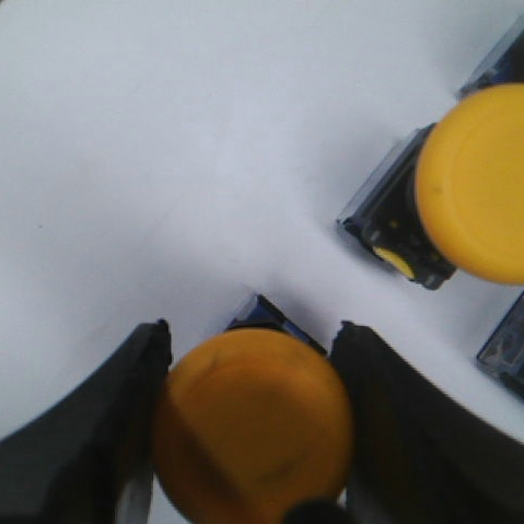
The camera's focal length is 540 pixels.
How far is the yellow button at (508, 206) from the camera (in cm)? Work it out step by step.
Physical span ≈ 3.7 cm
Edge pixels: (508, 85), (508, 282)
Span in the image = 282 − 85 = 197 px
Depth = focal length × physical span / span in the image = 540 × 3.7 / 197 = 10.1 cm
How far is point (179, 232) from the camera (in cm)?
17.4
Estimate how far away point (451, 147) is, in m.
0.10
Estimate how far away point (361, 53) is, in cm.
17.7
